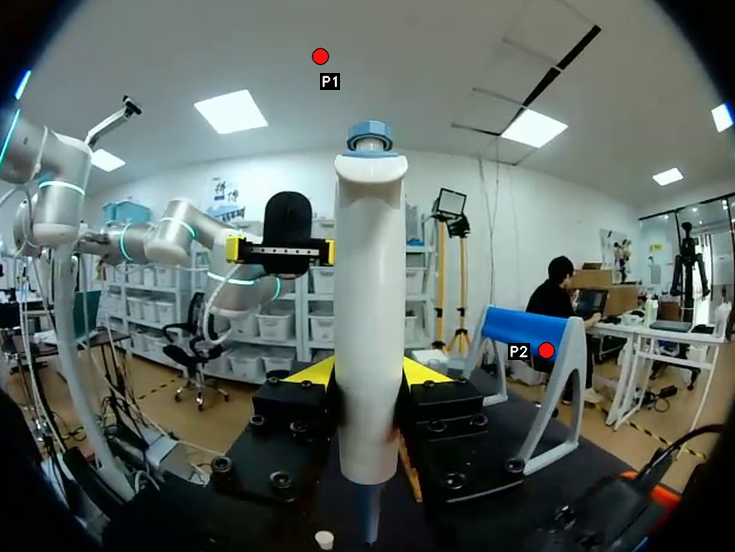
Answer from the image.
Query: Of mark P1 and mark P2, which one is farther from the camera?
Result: Mark P1.
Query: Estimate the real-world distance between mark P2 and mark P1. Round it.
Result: 2.0 m.
